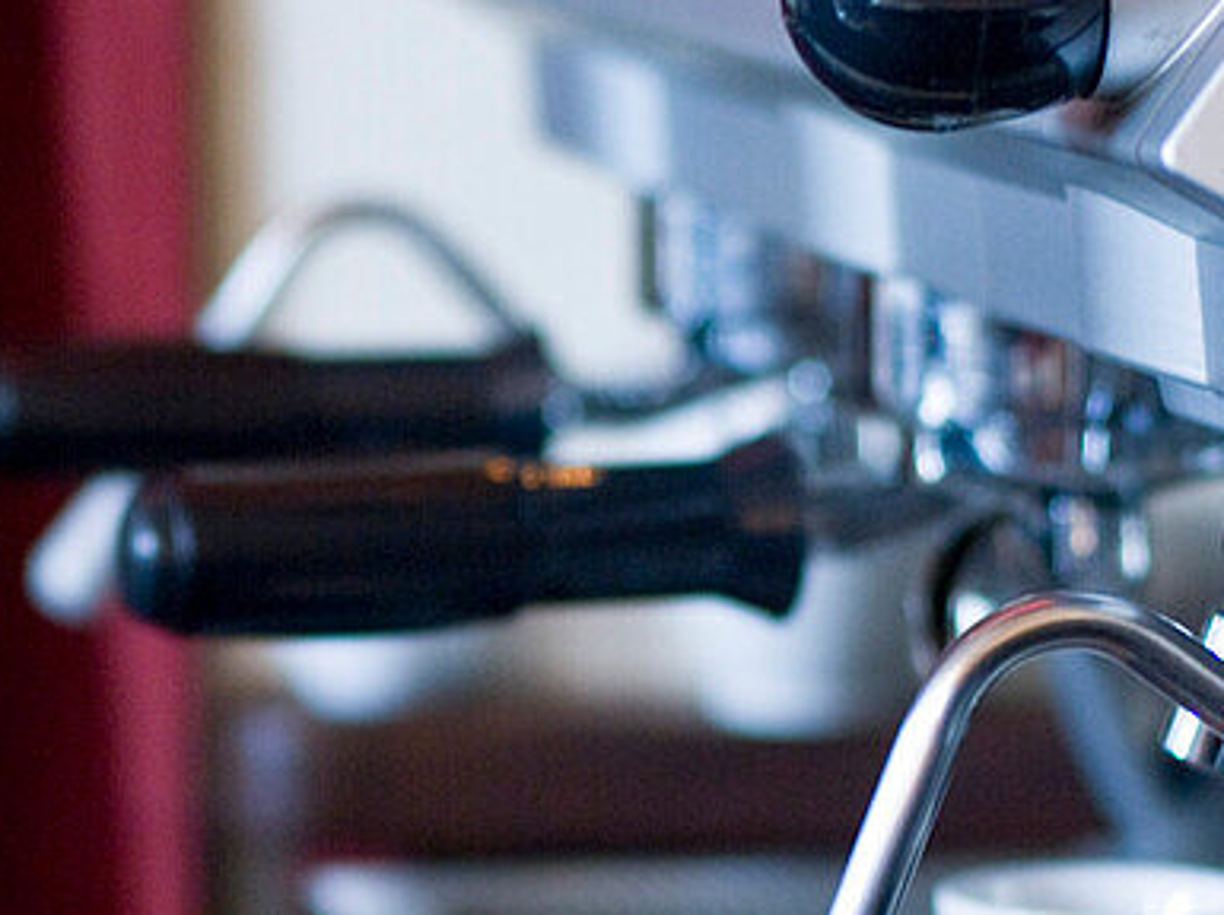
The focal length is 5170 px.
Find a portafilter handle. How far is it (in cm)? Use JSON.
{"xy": [456, 538], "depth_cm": 96.3}
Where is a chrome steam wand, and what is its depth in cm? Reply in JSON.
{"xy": [1184, 681], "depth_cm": 83.0}
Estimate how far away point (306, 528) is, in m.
0.951
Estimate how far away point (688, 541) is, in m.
0.980
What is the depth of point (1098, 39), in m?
0.799
